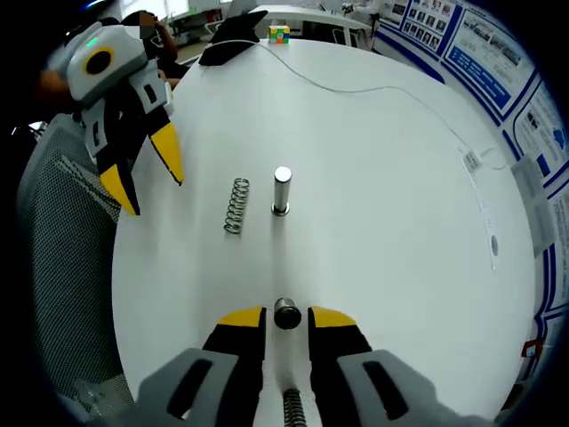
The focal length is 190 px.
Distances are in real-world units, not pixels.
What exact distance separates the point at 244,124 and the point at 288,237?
0.159 metres

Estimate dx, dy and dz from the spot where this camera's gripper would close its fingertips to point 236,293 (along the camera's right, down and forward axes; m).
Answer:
(-0.048, 0.002, 0.023)

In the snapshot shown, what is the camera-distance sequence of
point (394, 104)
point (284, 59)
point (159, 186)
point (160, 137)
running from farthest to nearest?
point (284, 59), point (394, 104), point (159, 186), point (160, 137)

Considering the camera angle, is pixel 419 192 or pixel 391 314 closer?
pixel 391 314

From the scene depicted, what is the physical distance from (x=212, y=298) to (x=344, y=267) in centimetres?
12.2

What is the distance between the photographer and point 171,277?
0.483 feet

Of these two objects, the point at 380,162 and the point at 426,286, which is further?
the point at 380,162

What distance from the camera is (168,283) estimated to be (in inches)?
5.71

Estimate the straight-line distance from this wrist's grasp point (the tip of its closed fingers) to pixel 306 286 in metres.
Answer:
0.031

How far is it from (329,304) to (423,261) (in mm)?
120

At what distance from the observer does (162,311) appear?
13.4 centimetres

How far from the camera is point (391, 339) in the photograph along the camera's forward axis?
13.7 centimetres

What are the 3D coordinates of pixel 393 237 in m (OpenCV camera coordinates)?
(0.111, 0.019, 0.174)

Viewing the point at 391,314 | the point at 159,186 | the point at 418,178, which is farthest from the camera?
the point at 418,178

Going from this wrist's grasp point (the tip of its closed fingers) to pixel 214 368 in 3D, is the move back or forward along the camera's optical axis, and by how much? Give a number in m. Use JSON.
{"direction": "back", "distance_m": 0.083}

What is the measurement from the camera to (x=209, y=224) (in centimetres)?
16.8

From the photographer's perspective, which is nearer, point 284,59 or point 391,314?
point 391,314

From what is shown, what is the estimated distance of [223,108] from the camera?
0.754 feet

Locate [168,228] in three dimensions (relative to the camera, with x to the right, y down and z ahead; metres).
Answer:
(-0.122, 0.009, 0.164)

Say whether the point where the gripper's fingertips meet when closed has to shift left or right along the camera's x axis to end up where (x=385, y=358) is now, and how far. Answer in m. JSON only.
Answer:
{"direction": "right", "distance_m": 0.030}

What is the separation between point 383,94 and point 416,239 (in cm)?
29.6

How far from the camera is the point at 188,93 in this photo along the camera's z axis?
0.820ft

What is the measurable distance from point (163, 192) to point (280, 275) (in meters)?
0.158

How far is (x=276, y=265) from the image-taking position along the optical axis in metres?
0.159

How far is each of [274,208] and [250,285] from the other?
0.072 metres

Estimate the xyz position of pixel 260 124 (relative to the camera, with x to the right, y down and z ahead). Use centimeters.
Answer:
(-3.6, -12.2, 21.8)

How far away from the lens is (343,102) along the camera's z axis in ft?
0.817
